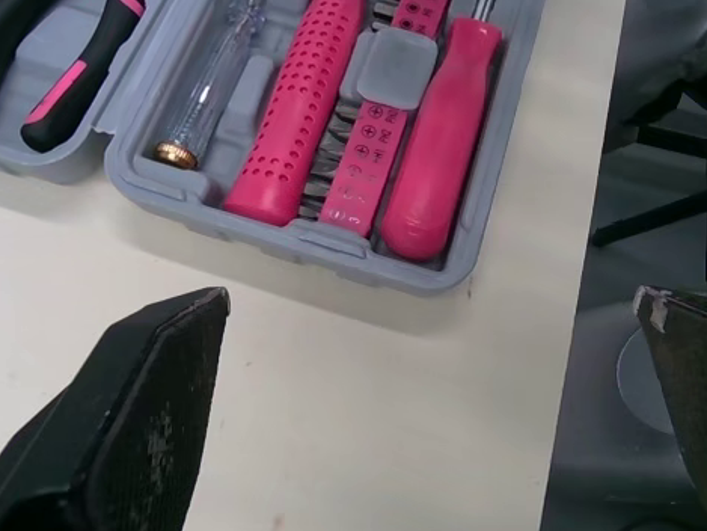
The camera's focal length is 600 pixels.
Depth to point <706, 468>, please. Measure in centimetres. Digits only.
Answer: 7.9
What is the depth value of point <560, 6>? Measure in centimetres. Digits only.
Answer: 23.3
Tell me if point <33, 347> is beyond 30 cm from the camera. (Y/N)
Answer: N
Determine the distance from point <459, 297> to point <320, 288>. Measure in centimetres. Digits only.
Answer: 4.5
